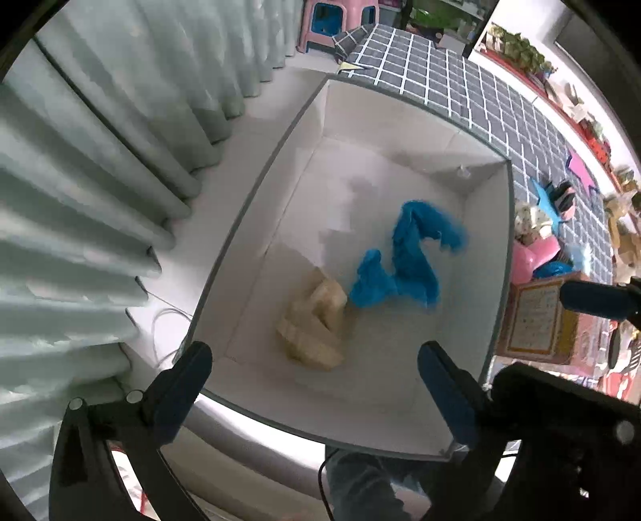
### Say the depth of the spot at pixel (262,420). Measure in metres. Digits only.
0.131

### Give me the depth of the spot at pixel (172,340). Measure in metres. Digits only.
0.763

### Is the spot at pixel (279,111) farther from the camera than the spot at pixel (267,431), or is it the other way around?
spot at pixel (279,111)

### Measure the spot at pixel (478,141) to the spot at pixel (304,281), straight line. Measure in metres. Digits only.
0.233

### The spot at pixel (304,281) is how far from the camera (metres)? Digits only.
0.244

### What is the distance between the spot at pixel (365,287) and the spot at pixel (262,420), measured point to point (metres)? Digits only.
0.140

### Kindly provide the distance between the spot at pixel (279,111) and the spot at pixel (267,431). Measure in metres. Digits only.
1.277

